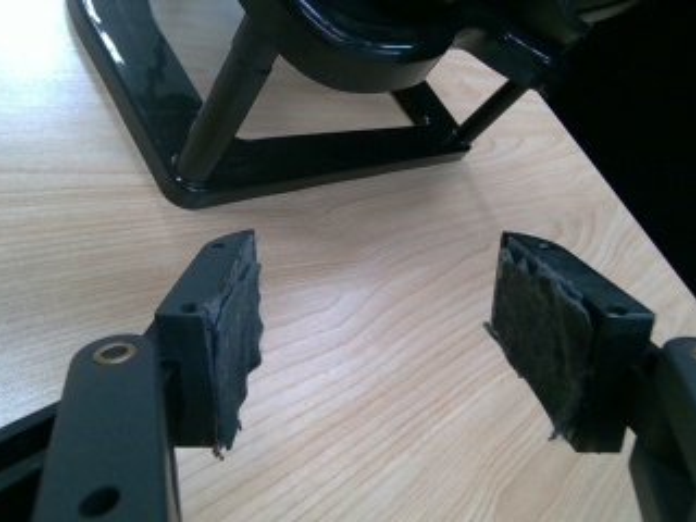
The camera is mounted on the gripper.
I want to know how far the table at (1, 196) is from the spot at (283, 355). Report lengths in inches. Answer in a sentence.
The direct distance between the table at (1, 196) and the spot at (283, 355) works out to 4.8 inches.
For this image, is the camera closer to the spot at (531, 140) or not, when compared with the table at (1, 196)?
No.
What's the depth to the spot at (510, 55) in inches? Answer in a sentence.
Seen from the camera, the spot at (510, 55) lies at a depth of 10.2 inches.
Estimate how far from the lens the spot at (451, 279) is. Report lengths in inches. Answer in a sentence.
The spot at (451, 279) sits 11.7 inches from the camera.
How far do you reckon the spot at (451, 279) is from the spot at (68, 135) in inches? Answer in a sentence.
The 3D distance between the spot at (451, 279) and the spot at (68, 135) comes to 8.6 inches.
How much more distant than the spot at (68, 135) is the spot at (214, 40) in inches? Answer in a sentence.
The extra depth of the spot at (214, 40) over the spot at (68, 135) is 3.6 inches.
